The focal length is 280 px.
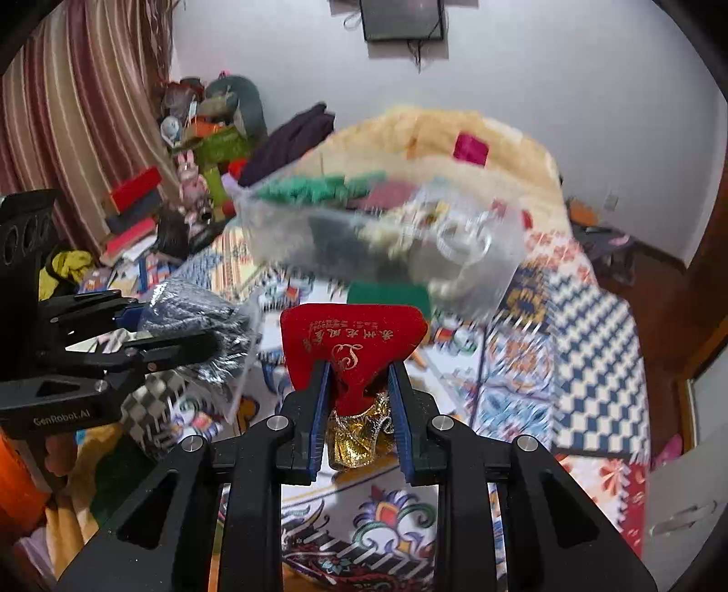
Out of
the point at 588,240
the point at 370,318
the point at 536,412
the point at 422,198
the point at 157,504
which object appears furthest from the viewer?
the point at 588,240

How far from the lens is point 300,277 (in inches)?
10.89

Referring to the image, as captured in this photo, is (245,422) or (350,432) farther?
(245,422)

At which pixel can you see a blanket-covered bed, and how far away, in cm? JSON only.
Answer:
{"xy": [456, 135], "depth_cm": 58.9}

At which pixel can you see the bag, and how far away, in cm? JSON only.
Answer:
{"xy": [195, 318], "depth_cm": 13.9}

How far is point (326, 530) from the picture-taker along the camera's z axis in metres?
0.122

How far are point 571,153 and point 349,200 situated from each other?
5.111 ft

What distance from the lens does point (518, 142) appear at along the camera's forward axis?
0.573 m

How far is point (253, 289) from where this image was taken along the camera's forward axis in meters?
0.267

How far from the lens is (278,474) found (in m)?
0.063

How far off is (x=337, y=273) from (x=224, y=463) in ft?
0.689

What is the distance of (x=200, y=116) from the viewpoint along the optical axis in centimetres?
133.0

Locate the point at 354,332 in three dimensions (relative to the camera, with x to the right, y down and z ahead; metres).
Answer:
(0.000, 0.013, 0.123)

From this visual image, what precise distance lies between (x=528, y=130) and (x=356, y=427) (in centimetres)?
159.8

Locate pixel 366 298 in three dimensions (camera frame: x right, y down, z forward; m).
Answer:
(0.008, -0.003, 0.210)

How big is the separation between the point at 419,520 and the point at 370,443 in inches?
2.99

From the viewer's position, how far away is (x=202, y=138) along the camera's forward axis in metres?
1.242

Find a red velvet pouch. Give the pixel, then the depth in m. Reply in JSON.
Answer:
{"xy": [351, 341], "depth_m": 0.120}

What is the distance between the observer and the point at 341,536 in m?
0.119

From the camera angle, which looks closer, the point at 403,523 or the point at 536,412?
the point at 403,523
